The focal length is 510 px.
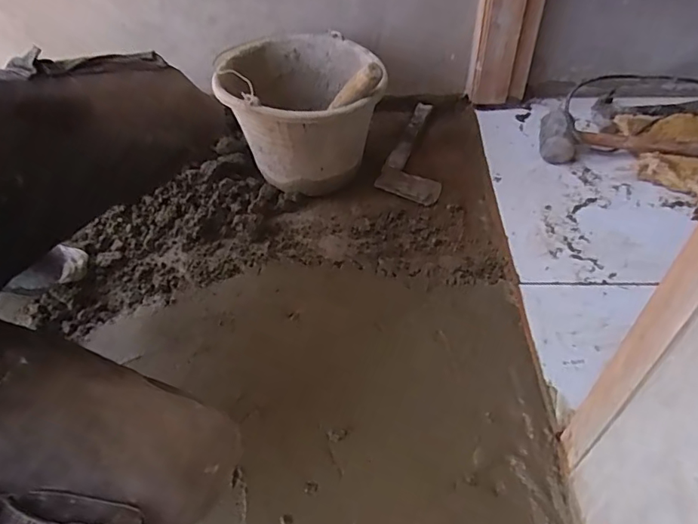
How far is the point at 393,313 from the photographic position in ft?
2.448

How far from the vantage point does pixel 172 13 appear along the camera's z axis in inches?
39.64

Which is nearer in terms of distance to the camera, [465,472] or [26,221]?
[26,221]

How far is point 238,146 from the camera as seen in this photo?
100.0 cm

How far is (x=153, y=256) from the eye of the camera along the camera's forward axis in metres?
0.867

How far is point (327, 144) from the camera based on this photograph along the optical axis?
0.843 meters

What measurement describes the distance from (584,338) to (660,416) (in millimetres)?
314

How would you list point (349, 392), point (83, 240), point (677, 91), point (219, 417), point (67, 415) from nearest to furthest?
point (67, 415) → point (219, 417) → point (349, 392) → point (83, 240) → point (677, 91)

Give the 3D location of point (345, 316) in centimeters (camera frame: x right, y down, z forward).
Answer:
(-0.6, 8.0, 75.2)

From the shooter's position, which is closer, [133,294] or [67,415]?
[67,415]

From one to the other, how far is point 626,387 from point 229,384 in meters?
0.468

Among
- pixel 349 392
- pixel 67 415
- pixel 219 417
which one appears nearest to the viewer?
pixel 67 415

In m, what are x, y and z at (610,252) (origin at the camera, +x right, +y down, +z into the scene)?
(0.395, -0.014, 0.773)

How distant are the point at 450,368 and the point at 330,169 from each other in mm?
396

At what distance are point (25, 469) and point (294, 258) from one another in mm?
506

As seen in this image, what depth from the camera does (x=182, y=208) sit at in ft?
3.028

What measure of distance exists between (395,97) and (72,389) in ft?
2.926

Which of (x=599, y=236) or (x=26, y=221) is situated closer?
(x=26, y=221)

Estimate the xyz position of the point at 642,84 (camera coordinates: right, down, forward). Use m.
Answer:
(0.584, -0.352, 1.019)

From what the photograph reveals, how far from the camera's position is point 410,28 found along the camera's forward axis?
1.066 meters

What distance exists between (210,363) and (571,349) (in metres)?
0.482

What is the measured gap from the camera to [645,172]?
881 mm

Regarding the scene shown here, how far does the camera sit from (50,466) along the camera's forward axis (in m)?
0.405
